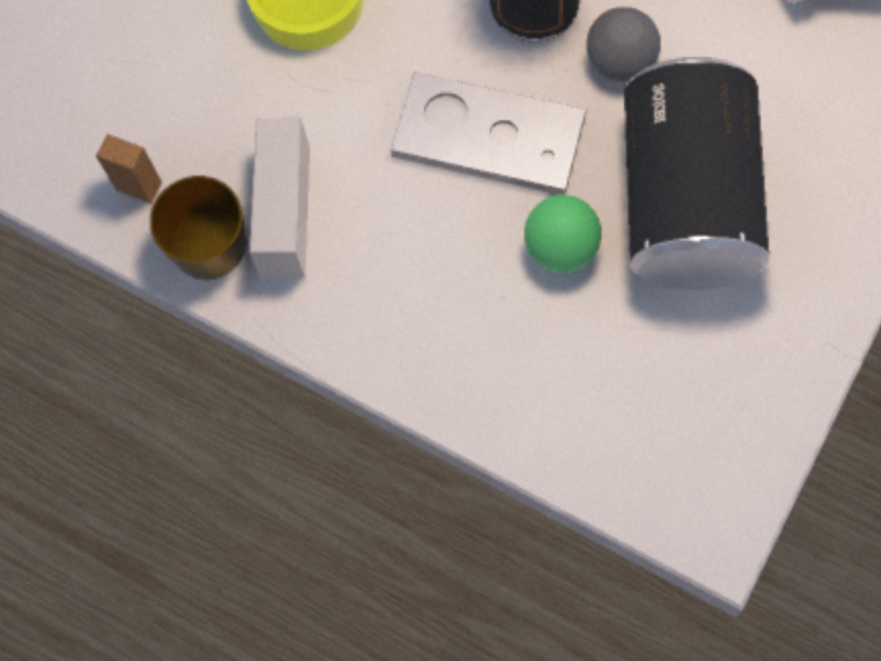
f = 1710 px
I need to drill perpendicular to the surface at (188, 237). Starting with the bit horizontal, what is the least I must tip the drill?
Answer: 90 deg.
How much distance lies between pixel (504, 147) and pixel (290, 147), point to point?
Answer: 12.2 cm.
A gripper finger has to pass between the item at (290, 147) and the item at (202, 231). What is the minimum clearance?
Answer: 0.5 cm.
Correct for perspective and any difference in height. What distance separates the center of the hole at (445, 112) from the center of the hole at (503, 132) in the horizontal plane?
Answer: 3.5 cm.
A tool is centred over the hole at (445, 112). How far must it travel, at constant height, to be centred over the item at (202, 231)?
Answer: 15.3 cm.
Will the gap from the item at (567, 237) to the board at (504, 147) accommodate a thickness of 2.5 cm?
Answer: Nope.
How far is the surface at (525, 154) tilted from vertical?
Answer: 89 deg.
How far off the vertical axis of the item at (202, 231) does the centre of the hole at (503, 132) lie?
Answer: 17.8 cm.
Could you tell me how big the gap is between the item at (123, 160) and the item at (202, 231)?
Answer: 1.7 cm.
